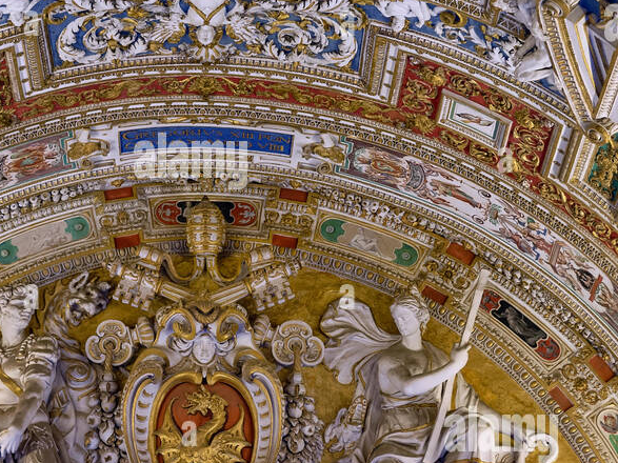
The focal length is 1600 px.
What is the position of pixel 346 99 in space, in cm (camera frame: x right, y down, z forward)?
(36, -126, 1531)

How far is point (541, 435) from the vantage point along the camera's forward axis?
52.6ft

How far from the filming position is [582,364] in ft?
52.6

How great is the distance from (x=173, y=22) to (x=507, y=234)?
3961 mm

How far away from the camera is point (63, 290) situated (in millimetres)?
16181

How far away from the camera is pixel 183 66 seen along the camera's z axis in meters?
15.2

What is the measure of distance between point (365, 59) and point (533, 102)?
162 cm

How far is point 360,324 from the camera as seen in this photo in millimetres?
16237

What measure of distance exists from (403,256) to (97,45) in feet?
12.8

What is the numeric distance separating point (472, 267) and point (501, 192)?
3.69 ft

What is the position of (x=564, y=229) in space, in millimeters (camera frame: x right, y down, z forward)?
(2414, -16, 15332)

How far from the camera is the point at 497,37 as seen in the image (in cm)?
1398

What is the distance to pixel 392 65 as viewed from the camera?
1485 cm

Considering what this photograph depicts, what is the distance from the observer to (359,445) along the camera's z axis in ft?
51.7

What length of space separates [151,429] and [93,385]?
0.74 metres

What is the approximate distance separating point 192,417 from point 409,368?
7.22 feet

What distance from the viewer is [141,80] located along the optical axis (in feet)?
50.2

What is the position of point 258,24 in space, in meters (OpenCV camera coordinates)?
(-0.47, -1.91, 14.74)
